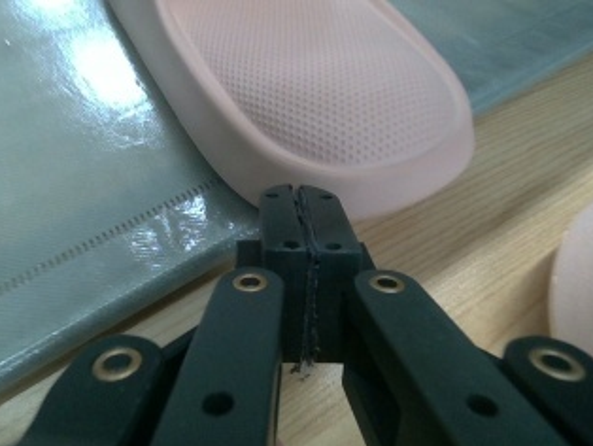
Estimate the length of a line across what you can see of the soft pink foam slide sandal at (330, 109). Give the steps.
Physical size ~ 10.3 cm
Opposite edges: (174, 109), (469, 109)
Apparent size = 469 - 174 = 295 px
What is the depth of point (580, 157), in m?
0.169
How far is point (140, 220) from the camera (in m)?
0.138
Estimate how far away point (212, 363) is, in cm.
5.7
